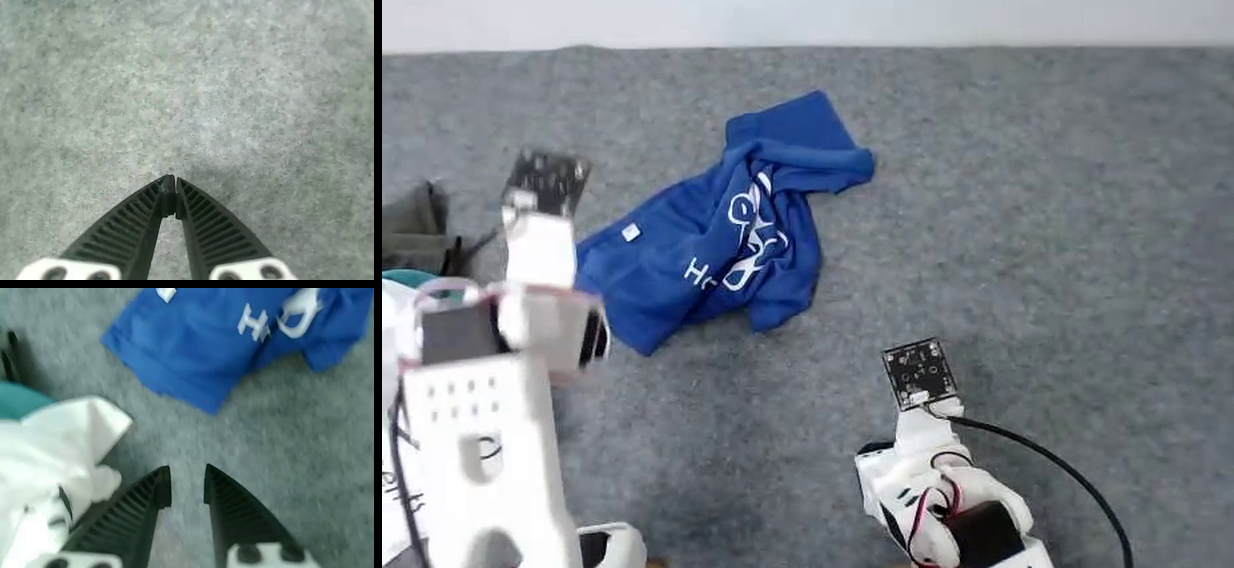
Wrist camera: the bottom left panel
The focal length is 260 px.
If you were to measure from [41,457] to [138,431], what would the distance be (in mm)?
89

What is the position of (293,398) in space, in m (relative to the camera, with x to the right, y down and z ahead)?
(0.095, -0.026, 0.235)

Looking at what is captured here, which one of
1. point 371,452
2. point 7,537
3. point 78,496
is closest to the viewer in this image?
point 7,537

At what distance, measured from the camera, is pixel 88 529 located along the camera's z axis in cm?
8.7

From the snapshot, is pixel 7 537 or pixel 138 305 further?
pixel 138 305

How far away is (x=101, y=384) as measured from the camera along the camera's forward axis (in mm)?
252

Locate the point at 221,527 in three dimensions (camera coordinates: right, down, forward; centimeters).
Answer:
(1.2, 3.3, 8.9)

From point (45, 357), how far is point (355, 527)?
328 millimetres

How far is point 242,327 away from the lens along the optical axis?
214mm

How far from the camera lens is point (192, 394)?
0.756 feet

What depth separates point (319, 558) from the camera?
0.779 feet

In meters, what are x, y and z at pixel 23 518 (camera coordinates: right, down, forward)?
(-0.112, 0.062, 0.182)

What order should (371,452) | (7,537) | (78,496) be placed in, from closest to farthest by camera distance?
(7,537), (78,496), (371,452)

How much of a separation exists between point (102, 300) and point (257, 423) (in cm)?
18.5

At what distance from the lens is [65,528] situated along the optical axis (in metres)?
0.17

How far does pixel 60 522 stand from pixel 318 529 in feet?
0.69

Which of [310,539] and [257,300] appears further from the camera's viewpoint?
[310,539]

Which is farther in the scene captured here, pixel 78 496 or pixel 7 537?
pixel 78 496

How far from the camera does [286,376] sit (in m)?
0.23

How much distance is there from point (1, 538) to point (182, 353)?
0.616 ft

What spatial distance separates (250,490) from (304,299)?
164 millimetres

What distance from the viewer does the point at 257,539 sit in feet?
0.27

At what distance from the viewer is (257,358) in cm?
22.8
